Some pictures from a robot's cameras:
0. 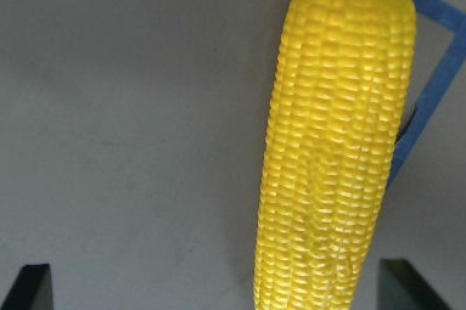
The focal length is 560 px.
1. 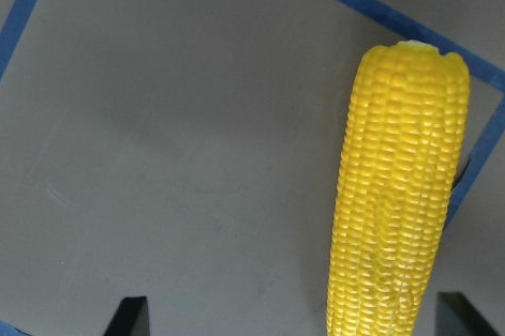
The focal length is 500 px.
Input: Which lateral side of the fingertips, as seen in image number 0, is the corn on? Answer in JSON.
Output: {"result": "right"}
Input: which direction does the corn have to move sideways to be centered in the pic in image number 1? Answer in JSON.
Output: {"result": "left"}
